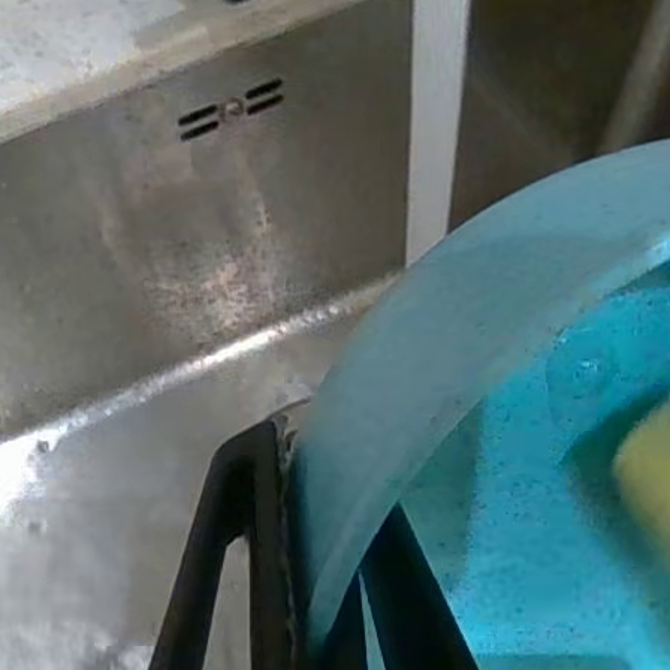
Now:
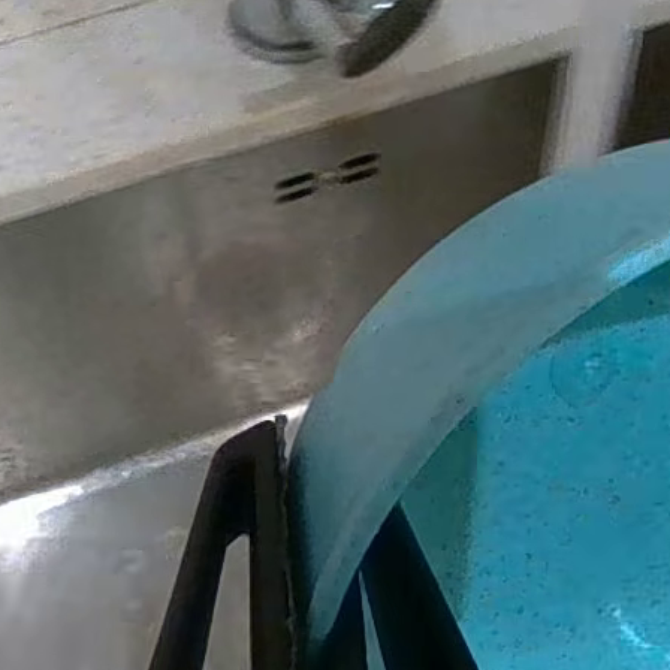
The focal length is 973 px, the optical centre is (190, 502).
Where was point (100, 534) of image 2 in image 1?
[42, 493]
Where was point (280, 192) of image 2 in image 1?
[184, 128]
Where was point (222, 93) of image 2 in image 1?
[110, 29]
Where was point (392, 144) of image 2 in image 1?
[293, 68]
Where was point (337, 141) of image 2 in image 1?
[235, 70]
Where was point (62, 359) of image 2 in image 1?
out of view
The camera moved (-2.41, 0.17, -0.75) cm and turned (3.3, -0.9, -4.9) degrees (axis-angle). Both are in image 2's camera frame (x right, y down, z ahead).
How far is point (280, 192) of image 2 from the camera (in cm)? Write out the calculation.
Match in image 1: (184, 128)
Lens distortion: small
With the camera's turn undone = (184, 128) rotated by (-3.3, 0.9, 4.9) degrees = (228, 192)
Parallax in x = 228 - 280 = -52 px
Pixels from centre = 228 - 190 = 38 px
Depth = (focal length × move right - pixels from centre × move ahead) / parallax = (973 × (-2.41) - 38 × (-0.75)) / (-52) = (-2344.93 - (-28.5)) / (-52) = -2316.43 / (-52) = 44.5 cm
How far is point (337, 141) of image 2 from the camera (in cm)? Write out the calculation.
Match in image 1: (235, 70)
Lens distortion: small
With the camera's turn undone = (235, 70) rotated by (-3.3, 0.9, 4.9) degrees = (283, 141)
Parallax in x = 283 - 337 = -54 px
Pixels from centre = 283 - 190 = 93 px
Depth = (focal length × move right - pixels from centre × move ahead) / parallax = (973 × (-2.41) - 93 × (-0.75)) / (-54) = (-2344.93 - (-69.75)) / (-54) = -2275.18 / (-54) = 42.1 cm
